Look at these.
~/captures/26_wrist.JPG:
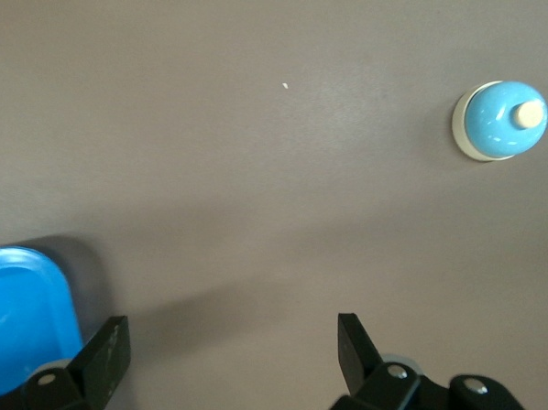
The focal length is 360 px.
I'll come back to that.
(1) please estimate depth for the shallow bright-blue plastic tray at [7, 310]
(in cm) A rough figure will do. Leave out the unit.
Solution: 27
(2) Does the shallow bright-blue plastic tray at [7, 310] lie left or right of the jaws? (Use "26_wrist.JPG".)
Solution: left
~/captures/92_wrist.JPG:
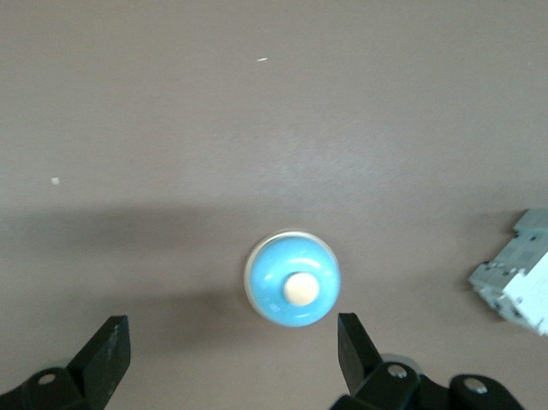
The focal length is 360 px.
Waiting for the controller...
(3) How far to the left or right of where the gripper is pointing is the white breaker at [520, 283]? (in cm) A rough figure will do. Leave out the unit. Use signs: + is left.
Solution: -18
